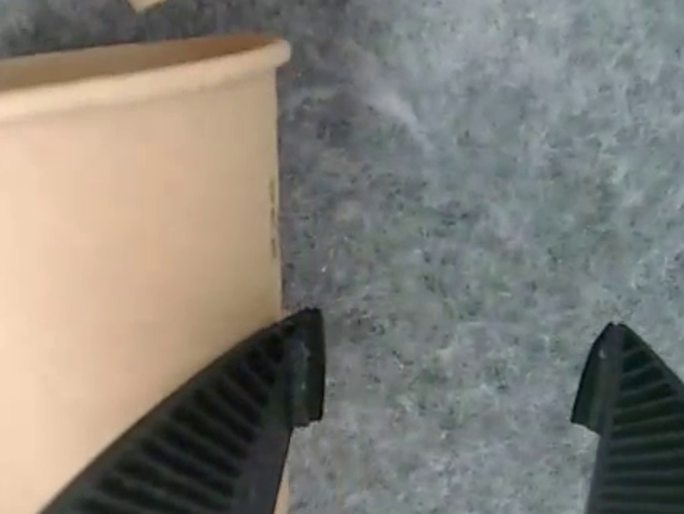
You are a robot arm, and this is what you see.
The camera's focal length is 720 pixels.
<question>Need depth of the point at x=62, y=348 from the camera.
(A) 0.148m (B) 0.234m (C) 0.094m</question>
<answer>(C)</answer>
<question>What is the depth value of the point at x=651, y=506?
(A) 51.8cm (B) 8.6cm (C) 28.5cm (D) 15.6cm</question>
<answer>(B)</answer>
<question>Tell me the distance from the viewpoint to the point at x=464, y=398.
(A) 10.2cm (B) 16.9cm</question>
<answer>(B)</answer>
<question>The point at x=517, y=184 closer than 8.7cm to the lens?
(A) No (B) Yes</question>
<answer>(A)</answer>
